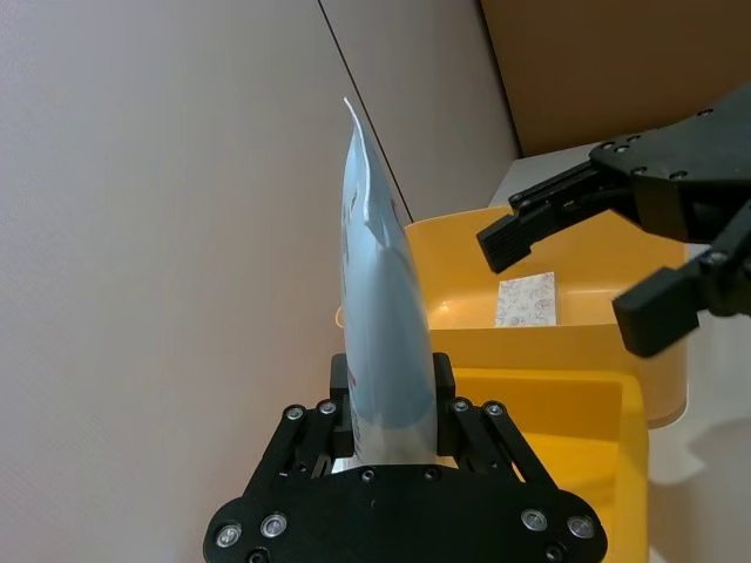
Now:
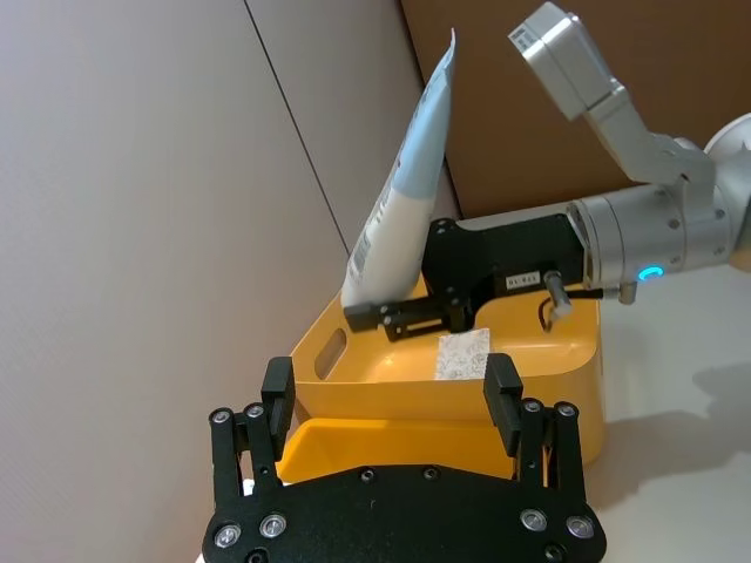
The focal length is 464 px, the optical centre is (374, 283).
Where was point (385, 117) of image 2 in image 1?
[438, 47]
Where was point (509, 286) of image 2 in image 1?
moved
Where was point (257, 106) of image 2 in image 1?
[300, 38]
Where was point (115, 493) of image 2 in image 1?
[178, 435]
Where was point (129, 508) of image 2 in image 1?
[192, 449]
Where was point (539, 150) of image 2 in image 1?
[611, 75]
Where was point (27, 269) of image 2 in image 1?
[78, 217]
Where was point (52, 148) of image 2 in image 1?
[91, 91]
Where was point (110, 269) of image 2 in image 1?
[159, 216]
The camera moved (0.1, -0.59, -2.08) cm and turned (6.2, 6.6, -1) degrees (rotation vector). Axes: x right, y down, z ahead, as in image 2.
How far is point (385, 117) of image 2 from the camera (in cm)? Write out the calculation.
Match in image 1: (438, 47)
Lens distortion: small
With the camera's turn undone = (438, 47) rotated by (-6.2, -6.6, 1) degrees = (386, 110)
Disparity in y = 110 - 117 = -7 px, too small to triangulate
Estimated depth ≈ 75.1 cm
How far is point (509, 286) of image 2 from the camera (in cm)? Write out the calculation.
Match in image 1: it moved, so can't triangulate
Estimated depth ≈ 28.4 cm
